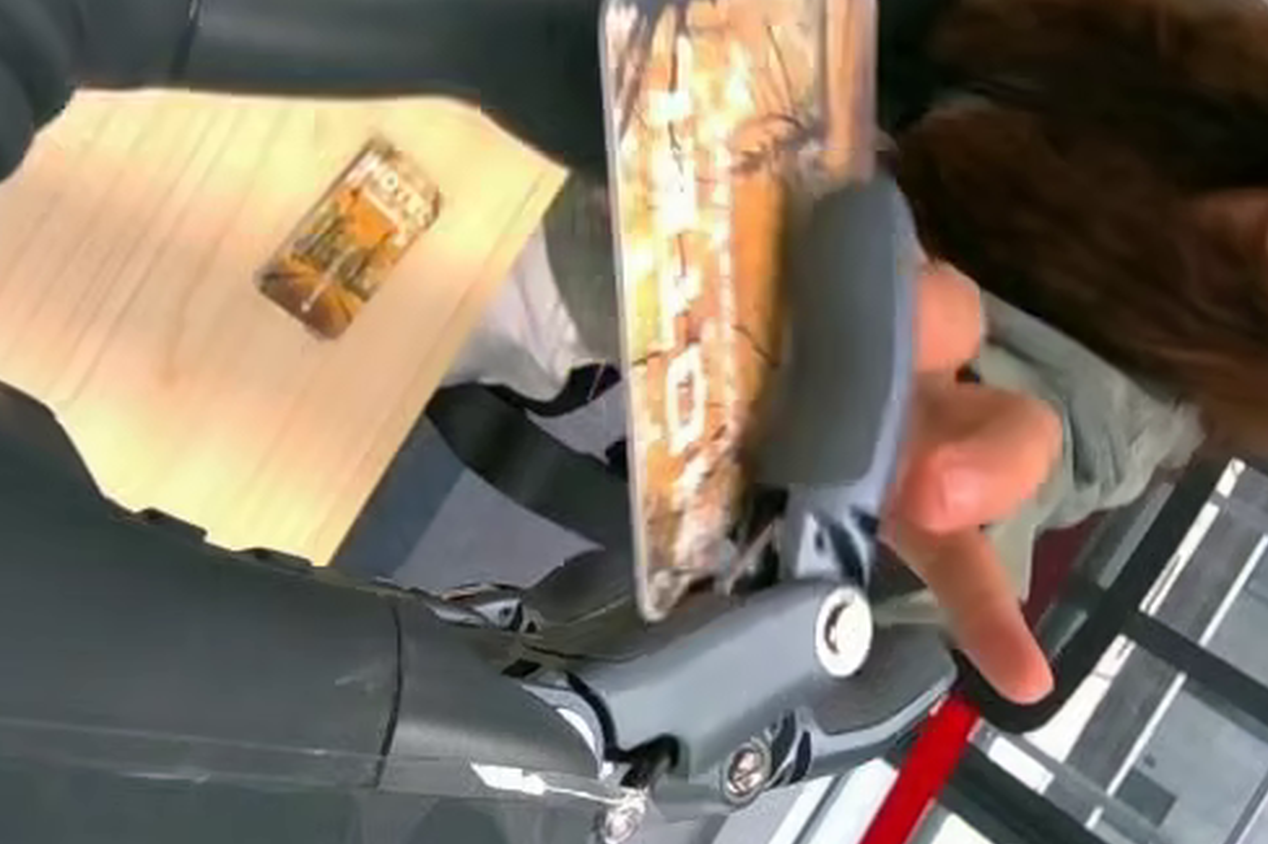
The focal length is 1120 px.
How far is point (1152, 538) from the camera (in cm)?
111.9
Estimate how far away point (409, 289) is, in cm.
59.7
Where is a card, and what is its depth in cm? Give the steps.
Position in the image: (372, 216)
Endpoints: (291, 313), (413, 165)
Span in pixels = √((413 - 291)² + (313 - 165)²) = 192 px
Actual span ≈ 9.5 cm
Distance = focal length · actual span / span in pixels = 1120 · 9.5 / 192 = 55.4 cm
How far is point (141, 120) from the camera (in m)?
0.451
